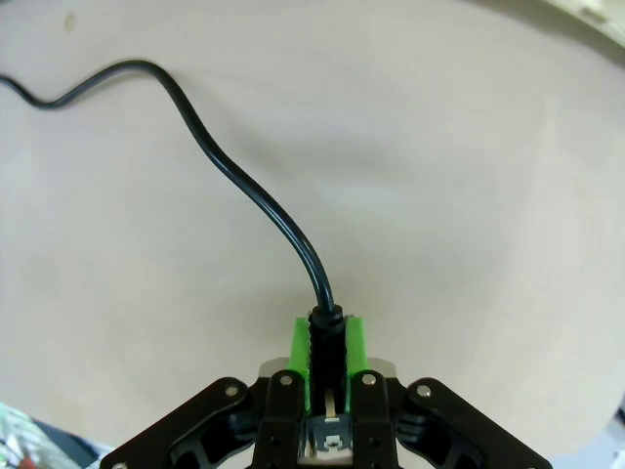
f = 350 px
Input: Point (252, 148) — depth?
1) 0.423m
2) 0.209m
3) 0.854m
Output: 2) 0.209m
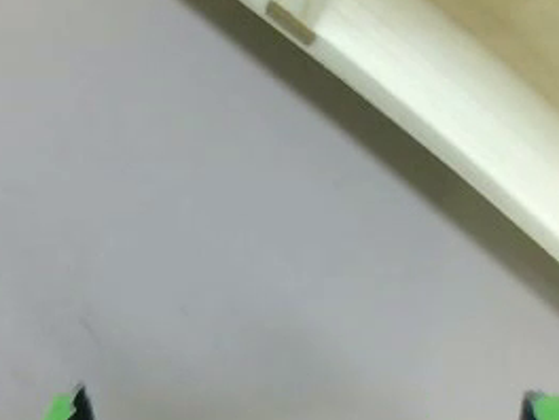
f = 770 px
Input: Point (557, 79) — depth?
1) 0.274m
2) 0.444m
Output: 1) 0.274m
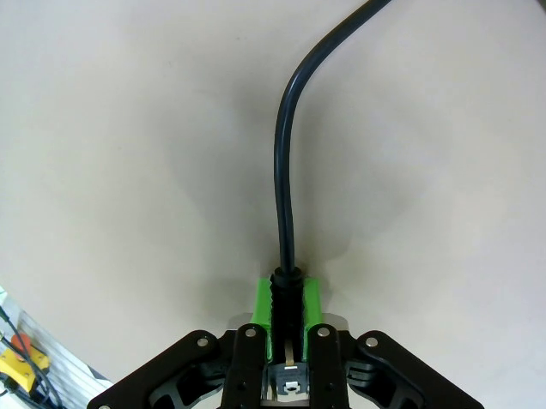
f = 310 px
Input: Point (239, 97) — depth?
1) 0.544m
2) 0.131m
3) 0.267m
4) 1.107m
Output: 2) 0.131m
